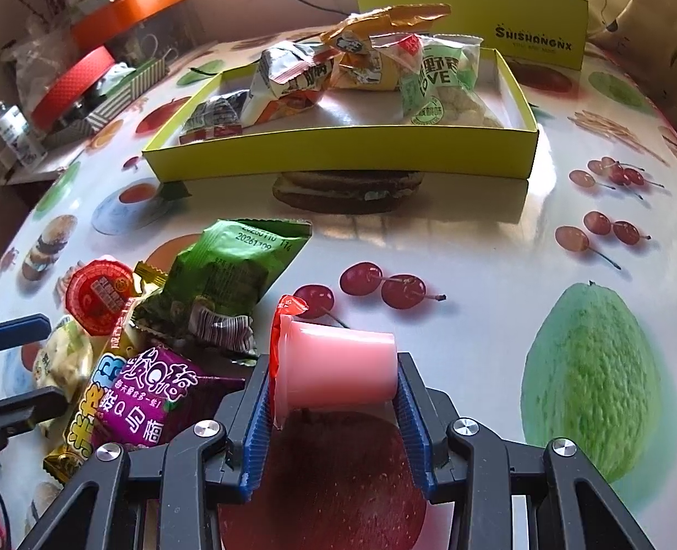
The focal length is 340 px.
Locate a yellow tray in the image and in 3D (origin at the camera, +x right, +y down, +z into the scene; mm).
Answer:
(343, 157), at (3, -71, 197)

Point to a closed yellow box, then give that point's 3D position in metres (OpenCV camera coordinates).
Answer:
[475,8], at (0.154, -0.294, 0.266)

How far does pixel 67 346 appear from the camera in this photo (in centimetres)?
14.7

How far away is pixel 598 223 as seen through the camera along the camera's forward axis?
0.148 meters

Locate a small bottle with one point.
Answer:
(16, 132)

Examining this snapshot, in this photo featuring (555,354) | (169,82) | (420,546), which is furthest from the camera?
(169,82)

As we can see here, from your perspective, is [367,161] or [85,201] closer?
[367,161]

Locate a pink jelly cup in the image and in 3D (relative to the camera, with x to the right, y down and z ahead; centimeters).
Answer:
(338, 369), at (0.0, 2.9, 10.0)

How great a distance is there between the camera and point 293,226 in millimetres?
150

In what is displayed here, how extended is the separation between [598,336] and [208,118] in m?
0.301

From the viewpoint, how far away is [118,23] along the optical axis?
43.9cm

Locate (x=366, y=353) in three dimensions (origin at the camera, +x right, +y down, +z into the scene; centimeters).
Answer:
(0.9, 2.5, 10.5)

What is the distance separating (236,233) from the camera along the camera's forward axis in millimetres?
140

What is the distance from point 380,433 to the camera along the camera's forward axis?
0.384ft

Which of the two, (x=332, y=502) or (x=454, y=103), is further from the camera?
(x=454, y=103)

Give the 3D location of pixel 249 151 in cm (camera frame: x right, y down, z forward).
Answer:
(-5.8, -8.1, 20.6)

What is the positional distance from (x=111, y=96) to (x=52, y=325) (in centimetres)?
47.5

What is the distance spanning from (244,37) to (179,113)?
1.787 feet

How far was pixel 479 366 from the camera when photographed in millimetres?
124

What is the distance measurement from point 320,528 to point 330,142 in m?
0.193

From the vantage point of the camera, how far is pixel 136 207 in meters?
0.238
